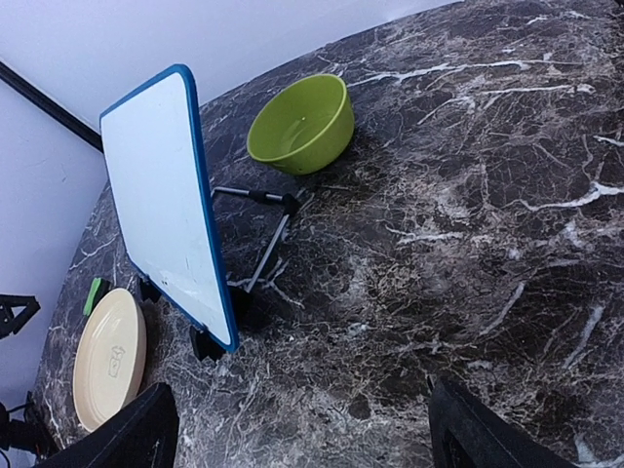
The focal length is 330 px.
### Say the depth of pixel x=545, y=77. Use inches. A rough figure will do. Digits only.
9

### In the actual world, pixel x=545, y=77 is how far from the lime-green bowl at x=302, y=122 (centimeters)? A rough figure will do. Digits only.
25

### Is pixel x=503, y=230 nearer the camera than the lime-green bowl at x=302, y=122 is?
yes

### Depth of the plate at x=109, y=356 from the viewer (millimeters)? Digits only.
392

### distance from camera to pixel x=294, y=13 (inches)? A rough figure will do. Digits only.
18

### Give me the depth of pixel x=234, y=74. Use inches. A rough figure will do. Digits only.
23

